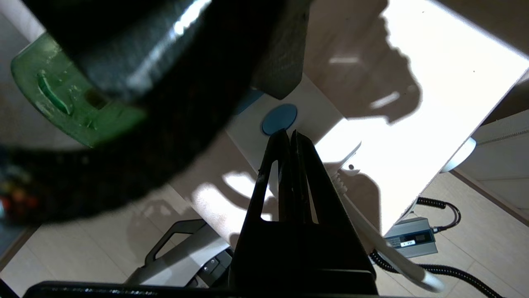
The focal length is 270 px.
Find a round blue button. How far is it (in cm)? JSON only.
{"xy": [279, 118], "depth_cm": 14.2}
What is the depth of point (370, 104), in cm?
15.9
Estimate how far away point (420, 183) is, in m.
0.149
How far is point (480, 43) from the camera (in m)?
0.153
